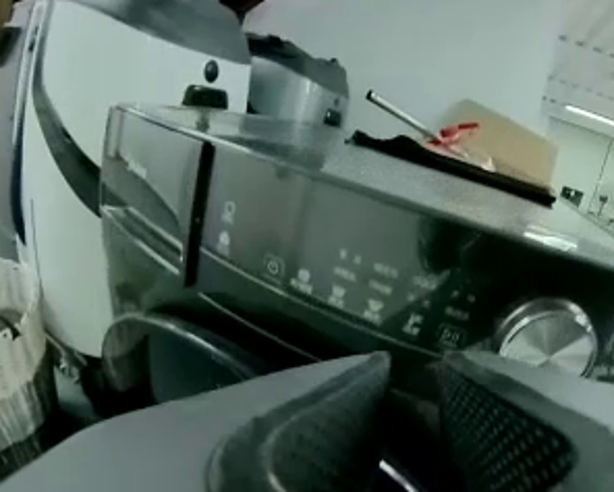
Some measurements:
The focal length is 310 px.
Question: Tell me the distance between the camera and the control panel seen at 339,272.
Answer: 21.8cm

